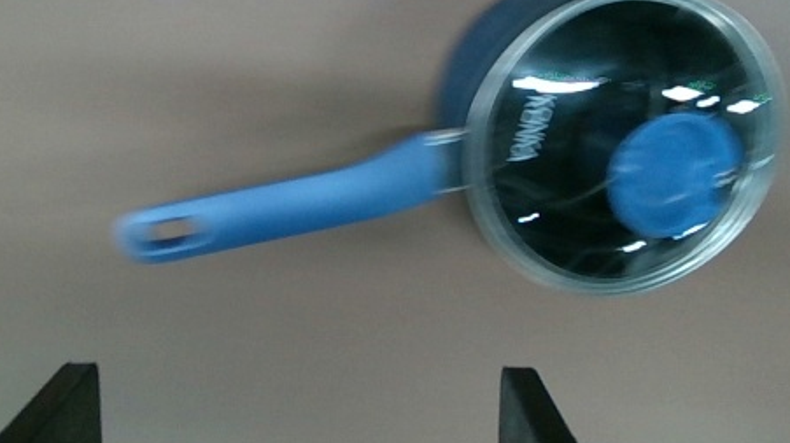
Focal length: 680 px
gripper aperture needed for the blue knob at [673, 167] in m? About 0.061 metres
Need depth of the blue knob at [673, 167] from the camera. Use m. About 0.321 metres
